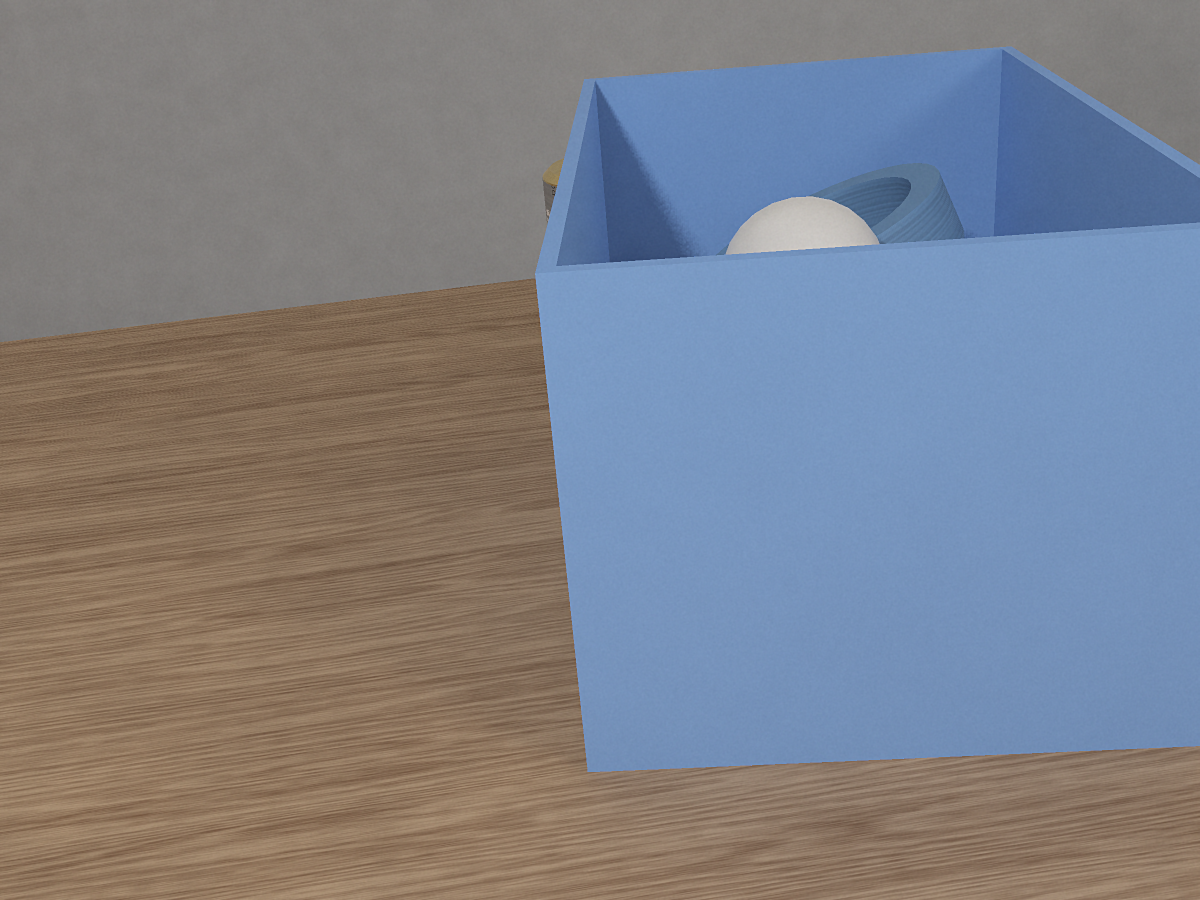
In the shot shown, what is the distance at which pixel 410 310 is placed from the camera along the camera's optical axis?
0.877 metres

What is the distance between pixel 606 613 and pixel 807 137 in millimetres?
318

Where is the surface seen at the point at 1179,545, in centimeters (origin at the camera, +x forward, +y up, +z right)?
(39.2, -2.8, 17.0)

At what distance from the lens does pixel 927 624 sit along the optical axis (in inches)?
16.00

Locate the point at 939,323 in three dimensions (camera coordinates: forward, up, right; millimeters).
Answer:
(365, 35, 93)

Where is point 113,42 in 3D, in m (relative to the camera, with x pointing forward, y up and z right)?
(2.714, 0.830, -0.991)

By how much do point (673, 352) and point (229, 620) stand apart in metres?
0.258

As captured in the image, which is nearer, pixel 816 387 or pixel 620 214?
pixel 816 387

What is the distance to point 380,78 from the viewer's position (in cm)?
275.9

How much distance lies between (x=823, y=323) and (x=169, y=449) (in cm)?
44.4

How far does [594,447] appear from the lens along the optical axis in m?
0.385

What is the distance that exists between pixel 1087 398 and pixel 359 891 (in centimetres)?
25.4

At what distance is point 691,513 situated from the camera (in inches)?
15.47

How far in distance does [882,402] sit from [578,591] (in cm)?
10.7

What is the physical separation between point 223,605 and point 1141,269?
0.375m

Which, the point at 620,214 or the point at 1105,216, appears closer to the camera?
the point at 1105,216

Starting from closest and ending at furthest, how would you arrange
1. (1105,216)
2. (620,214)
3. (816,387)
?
(816,387)
(1105,216)
(620,214)

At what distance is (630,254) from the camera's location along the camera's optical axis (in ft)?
2.180

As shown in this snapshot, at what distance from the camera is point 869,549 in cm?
39.6

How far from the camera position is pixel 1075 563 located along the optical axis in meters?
0.396

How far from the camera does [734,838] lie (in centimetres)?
40.1

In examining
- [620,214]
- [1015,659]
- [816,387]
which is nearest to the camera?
[816,387]

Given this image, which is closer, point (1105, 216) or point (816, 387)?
point (816, 387)
